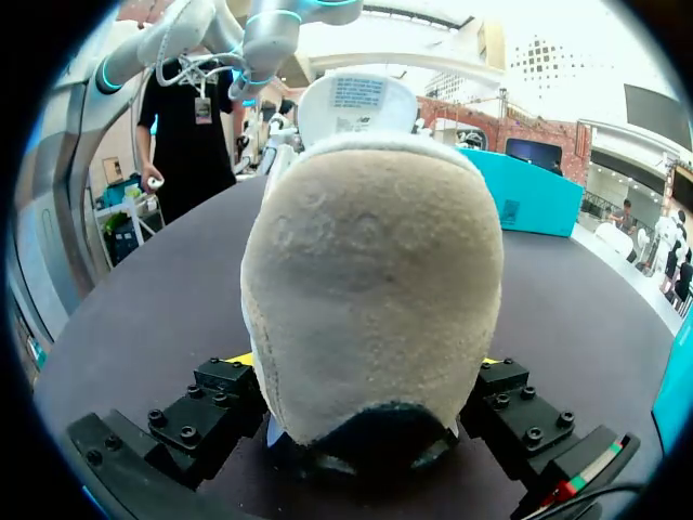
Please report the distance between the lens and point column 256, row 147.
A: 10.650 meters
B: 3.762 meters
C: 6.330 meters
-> B: 3.762 meters
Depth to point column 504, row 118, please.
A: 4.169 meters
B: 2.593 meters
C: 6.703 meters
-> A: 4.169 meters
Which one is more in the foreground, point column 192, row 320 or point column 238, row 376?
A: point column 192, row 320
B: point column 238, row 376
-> B: point column 238, row 376
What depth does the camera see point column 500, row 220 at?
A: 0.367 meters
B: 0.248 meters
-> A: 0.367 meters
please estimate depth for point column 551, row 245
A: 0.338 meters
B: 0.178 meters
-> A: 0.338 meters
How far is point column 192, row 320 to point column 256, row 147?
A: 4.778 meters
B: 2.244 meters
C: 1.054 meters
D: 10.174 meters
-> A: 4.778 meters
